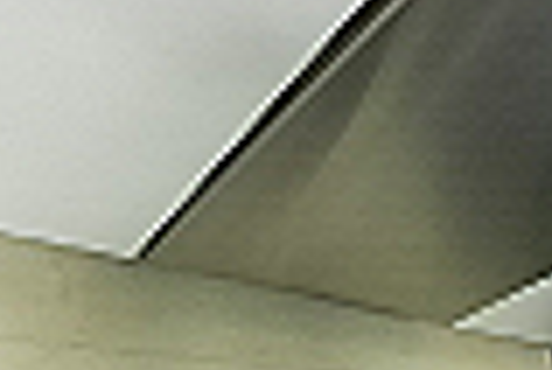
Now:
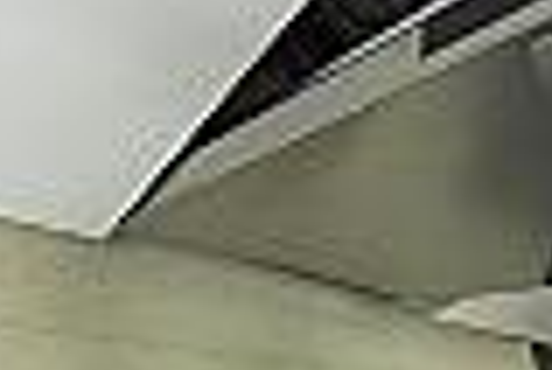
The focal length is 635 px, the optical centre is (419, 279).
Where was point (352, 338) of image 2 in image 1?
[373, 347]
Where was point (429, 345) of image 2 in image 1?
[450, 352]
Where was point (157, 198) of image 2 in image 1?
[181, 219]
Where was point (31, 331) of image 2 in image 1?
[63, 347]
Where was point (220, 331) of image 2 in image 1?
[243, 343]
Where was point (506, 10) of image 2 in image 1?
moved
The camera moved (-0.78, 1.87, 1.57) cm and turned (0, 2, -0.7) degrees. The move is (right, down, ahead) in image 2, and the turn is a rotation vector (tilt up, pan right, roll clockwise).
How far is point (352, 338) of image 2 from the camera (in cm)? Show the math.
Same point in image 1: (373, 347)
Lens distortion: small
With the camera's turn undone = (373, 347) rotated by (0, -2, 0.7) degrees = (350, 347)
Shift in y = 347 - 338 = 9 px, too small to triangulate
Depth ≈ 123.3 cm
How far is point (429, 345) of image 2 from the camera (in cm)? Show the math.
Same point in image 1: (450, 352)
Lens distortion: small
With the camera's turn undone = (450, 352) rotated by (0, -2, 0.7) degrees = (427, 352)
Shift in y = 352 - 345 = 7 px, too small to triangulate
Depth ≈ 139.2 cm
